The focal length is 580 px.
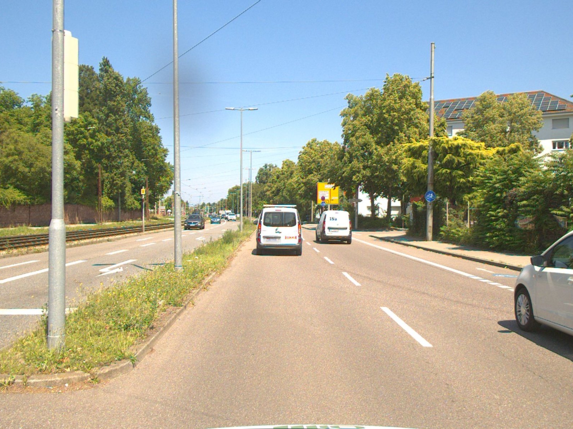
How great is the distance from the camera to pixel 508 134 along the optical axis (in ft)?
203

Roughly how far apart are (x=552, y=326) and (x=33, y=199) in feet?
184

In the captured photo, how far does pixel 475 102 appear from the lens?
65829 mm

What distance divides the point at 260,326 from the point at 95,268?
10.1 m

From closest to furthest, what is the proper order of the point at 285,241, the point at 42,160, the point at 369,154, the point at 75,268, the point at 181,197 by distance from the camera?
the point at 181,197 < the point at 75,268 < the point at 285,241 < the point at 42,160 < the point at 369,154

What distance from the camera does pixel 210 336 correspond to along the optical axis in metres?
7.39

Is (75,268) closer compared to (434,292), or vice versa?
(434,292)

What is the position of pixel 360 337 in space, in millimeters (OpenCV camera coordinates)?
(942, 1499, 7395)

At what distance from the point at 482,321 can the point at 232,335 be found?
12.5 ft

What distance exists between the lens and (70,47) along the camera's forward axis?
5.98 metres

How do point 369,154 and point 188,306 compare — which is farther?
point 369,154

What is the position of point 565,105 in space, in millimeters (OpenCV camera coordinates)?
(36261, -13458, 74889)

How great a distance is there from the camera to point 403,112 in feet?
192

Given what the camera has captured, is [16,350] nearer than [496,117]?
Yes

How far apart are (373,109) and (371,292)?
170ft

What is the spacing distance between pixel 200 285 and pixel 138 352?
5.55 m

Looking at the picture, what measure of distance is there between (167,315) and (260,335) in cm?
158

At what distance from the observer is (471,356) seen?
6492 millimetres

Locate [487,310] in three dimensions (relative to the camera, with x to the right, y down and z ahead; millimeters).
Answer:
(3382, 1543, 9706)

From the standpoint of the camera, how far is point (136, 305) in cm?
803

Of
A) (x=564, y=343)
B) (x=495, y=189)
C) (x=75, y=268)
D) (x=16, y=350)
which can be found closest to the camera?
(x=16, y=350)

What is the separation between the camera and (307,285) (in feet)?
41.8

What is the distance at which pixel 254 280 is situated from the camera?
13.7m
